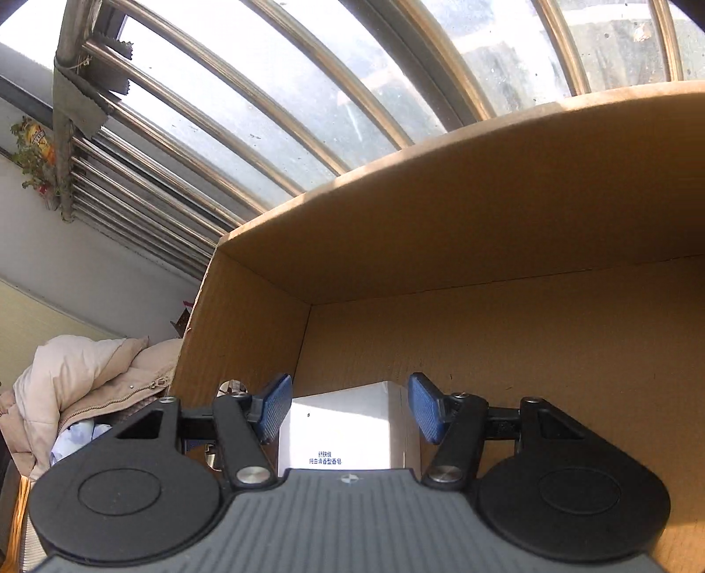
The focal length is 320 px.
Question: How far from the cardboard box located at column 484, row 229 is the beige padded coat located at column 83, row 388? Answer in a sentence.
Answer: A string stretched from the beige padded coat located at column 83, row 388 to the cardboard box located at column 484, row 229 would measure 26.0 inches.

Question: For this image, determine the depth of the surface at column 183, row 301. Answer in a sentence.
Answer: From where the picture was taken, the surface at column 183, row 301 is about 53.4 inches away.

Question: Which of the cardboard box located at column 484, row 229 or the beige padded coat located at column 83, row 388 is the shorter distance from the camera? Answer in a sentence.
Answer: Checking the cardboard box located at column 484, row 229 against the beige padded coat located at column 83, row 388, the one with less depth is the cardboard box.

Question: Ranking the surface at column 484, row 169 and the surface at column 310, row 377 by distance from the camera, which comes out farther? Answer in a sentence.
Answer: Of the surface at column 484, row 169 and the surface at column 310, row 377, the one with the larger depth is the surface at column 310, row 377.

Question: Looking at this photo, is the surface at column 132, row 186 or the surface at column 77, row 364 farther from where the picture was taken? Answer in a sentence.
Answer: In this photo, of the surface at column 132, row 186 and the surface at column 77, row 364, the more distant one is the surface at column 132, row 186.

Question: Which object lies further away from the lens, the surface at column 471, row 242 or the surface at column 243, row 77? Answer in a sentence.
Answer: Given the surface at column 471, row 242 and the surface at column 243, row 77, the farther one from the lens is the surface at column 243, row 77.

